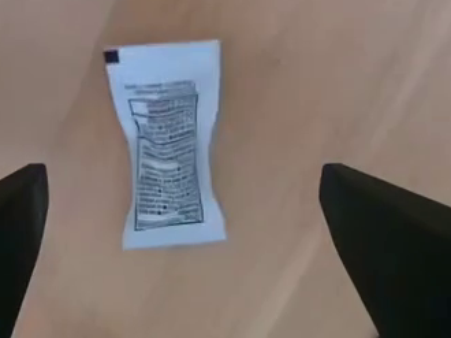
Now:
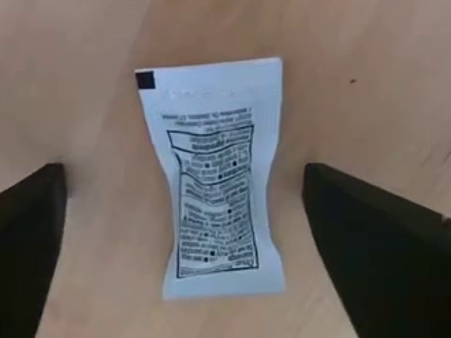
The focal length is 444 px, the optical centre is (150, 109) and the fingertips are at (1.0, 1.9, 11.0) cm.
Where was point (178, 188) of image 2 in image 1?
[136, 150]
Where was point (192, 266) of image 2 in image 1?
[147, 219]
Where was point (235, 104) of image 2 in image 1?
[183, 77]
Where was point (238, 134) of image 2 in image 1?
[185, 102]
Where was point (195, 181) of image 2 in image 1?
[151, 143]
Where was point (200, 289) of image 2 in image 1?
[155, 240]
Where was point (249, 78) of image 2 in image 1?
[194, 56]
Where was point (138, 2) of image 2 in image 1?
out of view
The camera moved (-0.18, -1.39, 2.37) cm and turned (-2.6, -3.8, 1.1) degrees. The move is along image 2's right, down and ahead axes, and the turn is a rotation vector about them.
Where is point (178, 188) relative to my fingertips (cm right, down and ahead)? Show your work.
Match in image 1: (136, 150)
Lens distortion: small
Without the rotation = (136, 150) rotated by (2.6, 3.8, -1.1) degrees = (166, 130)
Parallax in y = 130 - 188 = -58 px
Pixels from centre = 130 - 109 = 21 px
Depth = (focal length * move down - pixels from centre * move ahead) / parallax = (444 * (-1.39) - 21 * 2.37) / (-58) = (-617.16 - 49.77) / (-58) = -666.93 / (-58) = 11.5 cm
Right of the camera = (x - centre x) * depth / focal length = (178 - 150) * 11.5 / 444 = 0.7 cm
Down from the camera = (y - centre y) * depth / focal length = (188 - 109) * 11.5 / 444 = 2.0 cm
Offset = (right, down, depth) - fingertips = (0.7, 2.0, 11.5) - (1.0, 1.9, 11.0) = (-0.3, 0.1, 0.5) cm
If I closed now, would that point be between the fingertips? yes
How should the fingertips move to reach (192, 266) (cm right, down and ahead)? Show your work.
Match in image 1: (147, 219)
Lens distortion: small
Without the rotation = (147, 219) rotated by (2.6, 3.8, -1.1) degrees = (178, 198)
Parallax in y = 198 - 266 = -68 px
Pixels from centre = 198 - 109 = 89 px
Depth = (focal length * move down - pixels from centre * move ahead) / parallax = (444 * (-1.39) - 89 * 2.37) / (-68) = (-617.16 - 210.93) / (-68) = -828.09 / (-68) = 12.2 cm
Right of the camera = (x - centre x) * depth / focal length = (192 - 150) * 12.2 / 444 = 1.2 cm
Down from the camera = (y - centre y) * depth / focal length = (266 - 109) * 12.2 / 444 = 4.3 cm
Offset = (right, down, depth) - fingertips = (1.2, 4.3, 12.2) - (1.0, 1.9, 11.0) = (0.2, 2.4, 1.2) cm
If I closed now, would that point be between the fingertips? no
